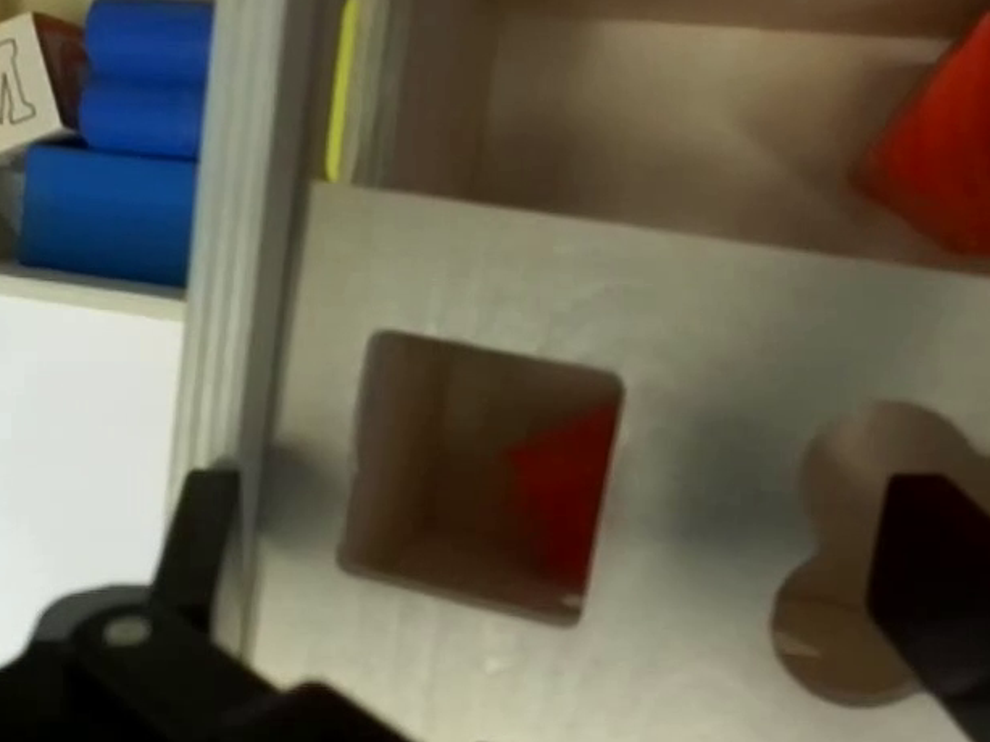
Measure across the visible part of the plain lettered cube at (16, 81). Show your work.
Real span ~ 3.0 cm
Opposite edges: (0, 25), (34, 143)
Span in the image = sqrt((34 - 0)**2 + (143 - 25)**2) = 123 px
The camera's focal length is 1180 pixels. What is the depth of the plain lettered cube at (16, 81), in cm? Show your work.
Distance from the camera = focal length * real span / span in the image = 1180 * 3.0 / 123 = 28.8 cm
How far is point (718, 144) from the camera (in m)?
0.264
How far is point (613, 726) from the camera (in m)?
0.155
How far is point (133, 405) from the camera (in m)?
0.324
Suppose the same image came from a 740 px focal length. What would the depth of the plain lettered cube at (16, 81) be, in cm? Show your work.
Distance from the camera = focal length * real span / span in the image = 740 * 3.0 / 123 = 18.0 cm
